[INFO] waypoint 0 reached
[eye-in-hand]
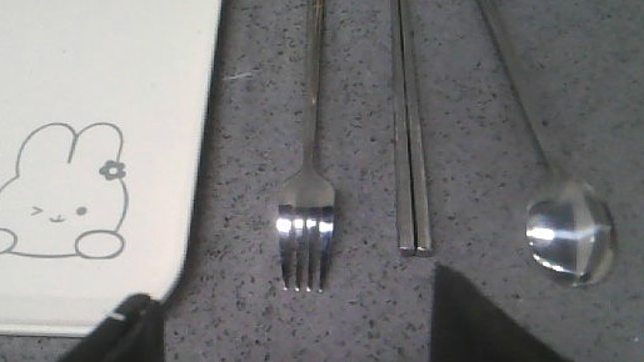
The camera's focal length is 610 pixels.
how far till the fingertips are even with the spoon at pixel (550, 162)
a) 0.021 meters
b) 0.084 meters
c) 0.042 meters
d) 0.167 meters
d

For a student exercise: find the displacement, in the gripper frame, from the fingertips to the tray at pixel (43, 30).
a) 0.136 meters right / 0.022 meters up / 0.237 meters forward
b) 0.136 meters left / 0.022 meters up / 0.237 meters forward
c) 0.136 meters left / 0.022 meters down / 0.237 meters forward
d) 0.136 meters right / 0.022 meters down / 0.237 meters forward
b

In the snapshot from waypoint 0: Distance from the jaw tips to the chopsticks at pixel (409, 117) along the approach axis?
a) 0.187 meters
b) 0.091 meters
a

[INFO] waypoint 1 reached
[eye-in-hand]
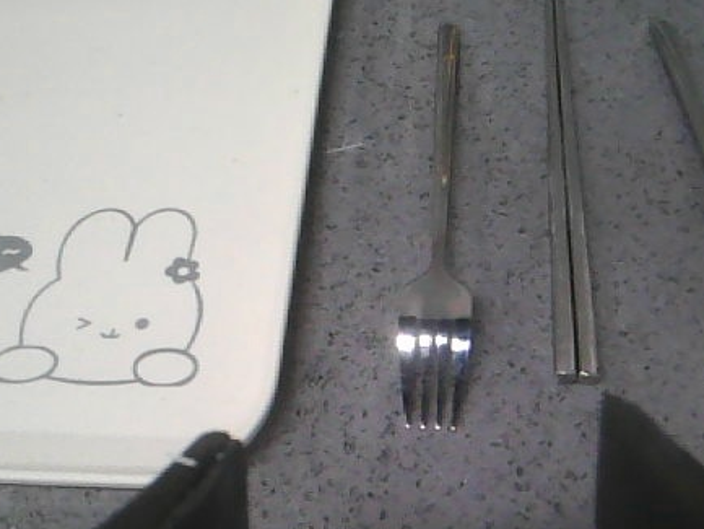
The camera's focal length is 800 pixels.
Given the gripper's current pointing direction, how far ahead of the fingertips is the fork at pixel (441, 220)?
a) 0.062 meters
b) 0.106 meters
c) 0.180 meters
c

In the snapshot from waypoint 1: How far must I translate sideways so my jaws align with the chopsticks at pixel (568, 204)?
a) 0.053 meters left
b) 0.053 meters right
b

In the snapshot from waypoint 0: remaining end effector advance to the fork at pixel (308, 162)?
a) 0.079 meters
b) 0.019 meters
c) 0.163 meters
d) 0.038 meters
c

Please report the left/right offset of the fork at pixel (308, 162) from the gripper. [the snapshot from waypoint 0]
0.005 meters right.

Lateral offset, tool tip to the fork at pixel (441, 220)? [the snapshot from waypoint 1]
0.007 meters right.

